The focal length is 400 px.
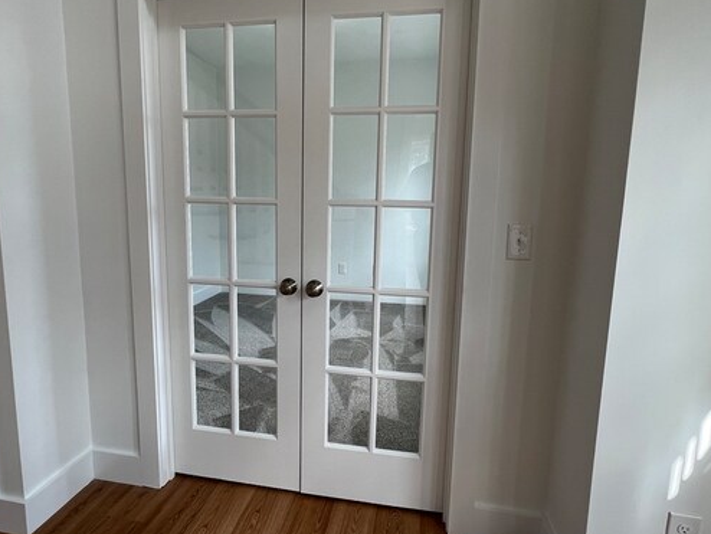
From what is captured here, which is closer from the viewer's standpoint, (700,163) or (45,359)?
(700,163)

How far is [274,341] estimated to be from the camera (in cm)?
170

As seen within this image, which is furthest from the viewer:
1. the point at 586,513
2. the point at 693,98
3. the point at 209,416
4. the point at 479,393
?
the point at 209,416

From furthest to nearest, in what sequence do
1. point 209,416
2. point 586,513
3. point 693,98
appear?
point 209,416
point 586,513
point 693,98

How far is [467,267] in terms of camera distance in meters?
1.43

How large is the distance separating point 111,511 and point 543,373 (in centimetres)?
180

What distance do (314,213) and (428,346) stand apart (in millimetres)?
683

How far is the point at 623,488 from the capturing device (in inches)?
47.2

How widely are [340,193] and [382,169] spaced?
0.19 m

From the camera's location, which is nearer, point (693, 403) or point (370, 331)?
point (693, 403)

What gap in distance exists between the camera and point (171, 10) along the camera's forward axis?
1516 millimetres

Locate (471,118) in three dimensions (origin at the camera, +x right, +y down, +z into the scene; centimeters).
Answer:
(39, -51, 139)

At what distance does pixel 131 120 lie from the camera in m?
1.51

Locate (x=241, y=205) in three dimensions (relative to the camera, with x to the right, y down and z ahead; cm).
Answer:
(-48, -26, 161)

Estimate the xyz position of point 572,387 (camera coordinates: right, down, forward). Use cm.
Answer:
(70, 39, 137)

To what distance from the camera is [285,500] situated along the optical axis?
68.3 inches

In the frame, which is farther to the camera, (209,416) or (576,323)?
(209,416)

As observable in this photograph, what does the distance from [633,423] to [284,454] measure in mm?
1287

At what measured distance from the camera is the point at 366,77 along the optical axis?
1.49 m

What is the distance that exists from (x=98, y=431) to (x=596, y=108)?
91.7 inches

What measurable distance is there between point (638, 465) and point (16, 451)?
6.77 feet

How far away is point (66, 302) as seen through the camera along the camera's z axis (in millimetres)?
1602

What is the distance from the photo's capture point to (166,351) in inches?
67.9
